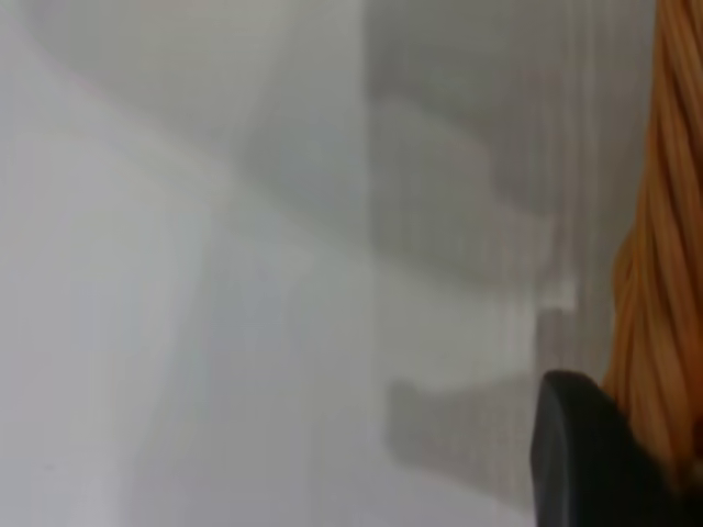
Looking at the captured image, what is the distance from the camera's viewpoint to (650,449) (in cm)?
10.7

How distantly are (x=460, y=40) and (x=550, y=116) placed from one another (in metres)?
0.03

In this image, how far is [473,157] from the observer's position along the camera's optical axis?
192 millimetres

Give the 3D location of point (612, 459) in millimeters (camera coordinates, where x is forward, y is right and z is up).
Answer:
(98, 37, -27)

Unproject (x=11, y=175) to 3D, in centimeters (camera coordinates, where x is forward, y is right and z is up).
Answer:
(25.6, -13.1, 3.6)

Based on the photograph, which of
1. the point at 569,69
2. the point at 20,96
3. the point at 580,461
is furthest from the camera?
the point at 20,96

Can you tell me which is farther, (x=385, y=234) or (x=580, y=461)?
(x=385, y=234)

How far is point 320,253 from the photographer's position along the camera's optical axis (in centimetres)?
21.3

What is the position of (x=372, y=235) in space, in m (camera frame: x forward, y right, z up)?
(0.206, 0.004, 0.011)

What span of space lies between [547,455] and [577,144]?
0.313 feet

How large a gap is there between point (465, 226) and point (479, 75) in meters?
0.04

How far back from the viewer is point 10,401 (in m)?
0.27

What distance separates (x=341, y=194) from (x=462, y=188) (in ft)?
0.13

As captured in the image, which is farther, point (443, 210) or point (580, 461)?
point (443, 210)

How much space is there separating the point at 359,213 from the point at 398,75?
0.138ft

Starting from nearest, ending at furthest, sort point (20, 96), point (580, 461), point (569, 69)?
1. point (580, 461)
2. point (569, 69)
3. point (20, 96)

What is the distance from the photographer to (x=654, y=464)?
105mm

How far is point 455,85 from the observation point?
191 millimetres

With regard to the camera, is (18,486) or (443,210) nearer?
(443,210)

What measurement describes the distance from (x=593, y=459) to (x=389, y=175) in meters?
0.12

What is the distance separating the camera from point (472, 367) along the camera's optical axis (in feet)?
0.65

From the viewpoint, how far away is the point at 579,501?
88 mm

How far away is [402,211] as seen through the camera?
0.660 ft
